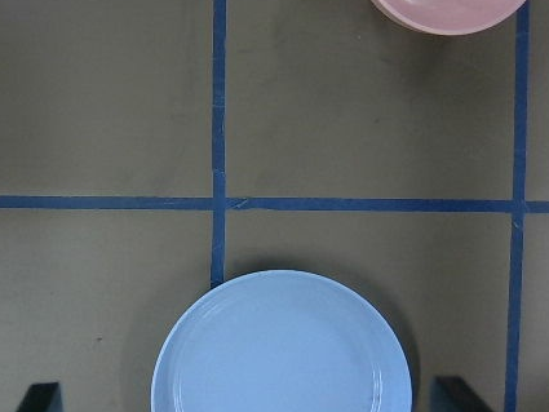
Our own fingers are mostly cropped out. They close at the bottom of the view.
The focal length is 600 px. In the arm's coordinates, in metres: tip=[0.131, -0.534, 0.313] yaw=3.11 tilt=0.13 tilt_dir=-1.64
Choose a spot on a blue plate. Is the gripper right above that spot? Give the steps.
Blue plate: at (282, 380)
Where the gripper would land: (212, 258)
Offset right in the image ≈ 0.053 m
Offset up in the image ≈ -0.098 m
Image right, in the arm's axes = (cos(yaw), sin(yaw)) = (cos(3.11), sin(3.11)) = (-1.000, 0.032)
Image up, in the arm's axes = (-sin(yaw), cos(yaw)) = (-0.032, -1.000)
Move = offset right · image right + offset up · image up = 0.053 · (-1.000, 0.032) + (-0.098) · (-0.032, -1.000) = (-0.050, 0.100) m
Goal = tip + move = (0.131, -0.534) + (-0.050, 0.100) = (0.081, -0.434) m
Length of the move = √((-0.050)² + 0.100²) = 0.112 m
Lined up (within 0.02 m)? 0.112 ≥ 0.02, so no
